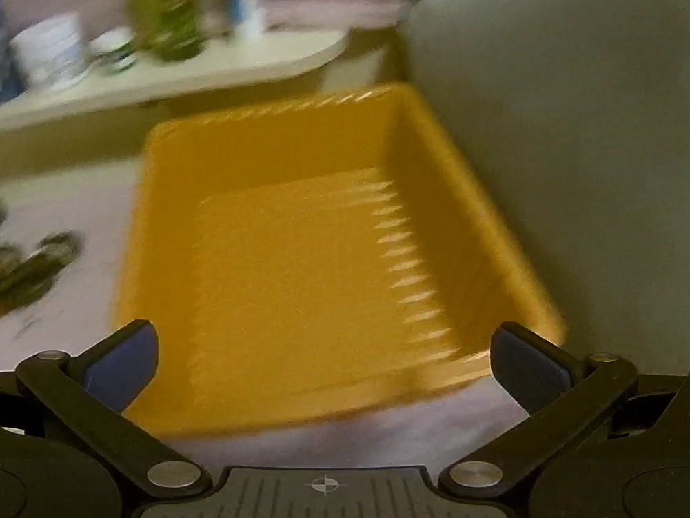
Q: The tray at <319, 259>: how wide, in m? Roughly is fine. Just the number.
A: 0.21
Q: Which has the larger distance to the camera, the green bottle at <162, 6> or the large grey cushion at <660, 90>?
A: green bottle
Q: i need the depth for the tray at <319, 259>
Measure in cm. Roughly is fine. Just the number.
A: 35
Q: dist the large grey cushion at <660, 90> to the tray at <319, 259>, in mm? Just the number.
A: 240
